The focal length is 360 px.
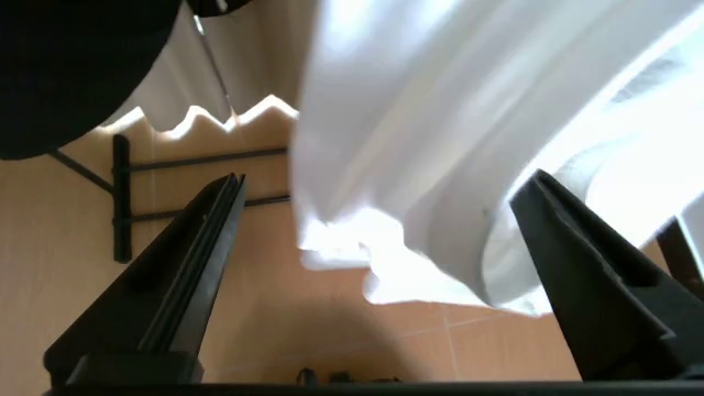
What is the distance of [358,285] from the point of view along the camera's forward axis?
1.117 m

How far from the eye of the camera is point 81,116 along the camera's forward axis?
0.461 m

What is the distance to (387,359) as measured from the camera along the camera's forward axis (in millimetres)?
1059

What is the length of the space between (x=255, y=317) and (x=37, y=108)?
0.789 meters

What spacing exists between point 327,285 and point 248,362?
1.012 ft

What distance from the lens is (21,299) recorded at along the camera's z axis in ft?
3.275

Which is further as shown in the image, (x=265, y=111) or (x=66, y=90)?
(x=265, y=111)

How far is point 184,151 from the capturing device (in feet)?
3.849

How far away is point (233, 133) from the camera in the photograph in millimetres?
1211

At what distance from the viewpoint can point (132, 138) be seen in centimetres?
116.6

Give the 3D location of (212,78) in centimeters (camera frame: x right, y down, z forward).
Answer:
(-37.5, -33.0, 96.8)

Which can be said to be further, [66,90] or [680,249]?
[680,249]

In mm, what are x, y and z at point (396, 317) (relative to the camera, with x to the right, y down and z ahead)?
(138, 357, 1102)

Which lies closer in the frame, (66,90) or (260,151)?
(66,90)

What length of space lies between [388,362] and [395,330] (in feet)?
0.301

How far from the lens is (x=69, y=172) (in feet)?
3.677

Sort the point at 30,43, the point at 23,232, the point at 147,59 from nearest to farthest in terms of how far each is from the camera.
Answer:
the point at 30,43
the point at 147,59
the point at 23,232

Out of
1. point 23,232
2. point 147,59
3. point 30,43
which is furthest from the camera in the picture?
point 23,232

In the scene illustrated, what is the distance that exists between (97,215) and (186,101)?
443 mm

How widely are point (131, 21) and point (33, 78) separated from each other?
117mm

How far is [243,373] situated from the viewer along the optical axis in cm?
100.6

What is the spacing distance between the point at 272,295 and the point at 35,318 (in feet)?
2.125

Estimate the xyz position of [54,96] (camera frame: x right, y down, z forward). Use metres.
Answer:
(-0.342, -0.120, 0.409)
